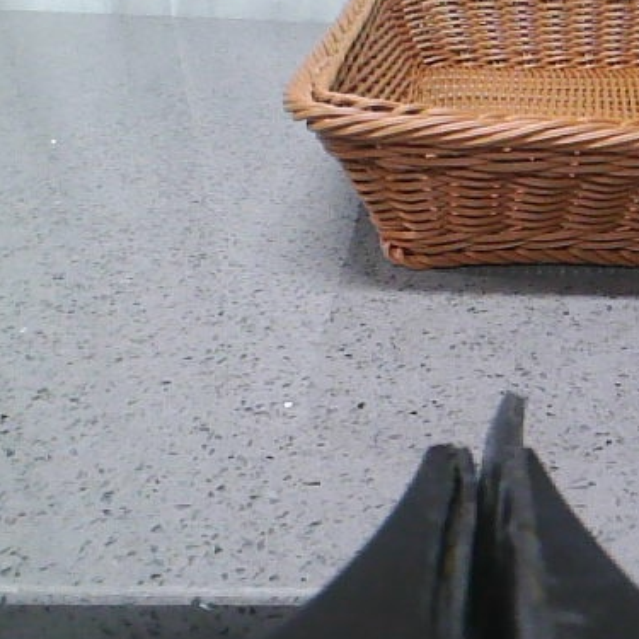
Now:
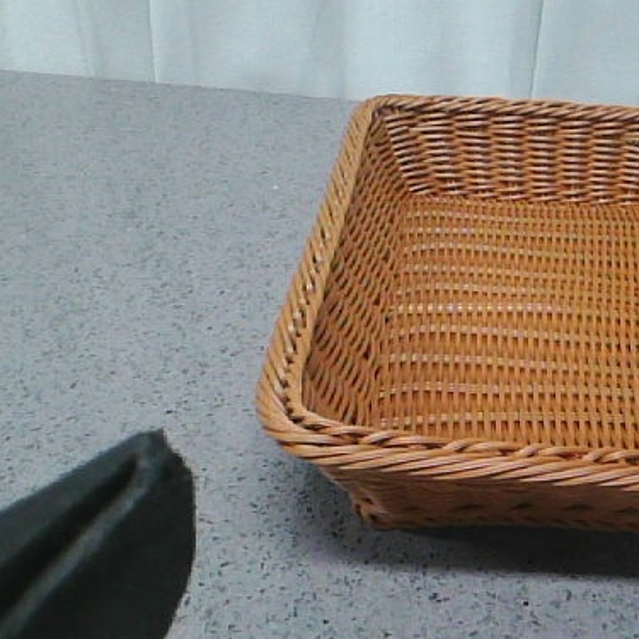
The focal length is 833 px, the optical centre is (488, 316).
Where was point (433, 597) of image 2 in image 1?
[471, 309]
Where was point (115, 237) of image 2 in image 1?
[136, 103]
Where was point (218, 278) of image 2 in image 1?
[240, 125]
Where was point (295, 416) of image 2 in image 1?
[321, 98]
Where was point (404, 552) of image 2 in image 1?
[439, 283]
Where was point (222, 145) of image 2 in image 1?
[238, 51]
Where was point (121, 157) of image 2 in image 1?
[141, 58]
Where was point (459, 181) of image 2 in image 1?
[473, 52]
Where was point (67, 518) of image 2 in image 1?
on the gripper
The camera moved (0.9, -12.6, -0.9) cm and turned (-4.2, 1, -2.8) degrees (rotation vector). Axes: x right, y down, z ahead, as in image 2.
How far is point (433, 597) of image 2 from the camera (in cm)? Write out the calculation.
Same point in image 1: (471, 309)
Lens distortion: small
With the camera's turn undone = (471, 309) rotated by (4.2, -1, 2.8) degrees = (458, 247)
Parallax in y = 247 − 597 = -350 px
Pixels from centre = 247 − 316 = -69 px
Depth = (focal length × move down − pixels from centre × move ahead) / parallax = (833 × (-12.6) − (-69) × (-0.9)) / (-350) = (-10495.8 − 62.1) / (-350) = -10557.9 / (-350) = 30.2 cm
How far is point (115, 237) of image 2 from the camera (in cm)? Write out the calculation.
Same point in image 1: (136, 103)
Lens distortion: small
With the camera's turn undone = (136, 103) rotated by (4.2, -1, 2.8) degrees = (123, 17)
Parallax in y = 17 − 237 = -220 px
Pixels from centre = 17 − 316 = -299 px
Depth = (focal length × move down − pixels from centre × move ahead) / parallax = (833 × (-12.6) − (-299) × (-0.9)) / (-220) = (-10495.8 − 269.1) / (-220) = -10764.9 / (-220) = 48.9 cm
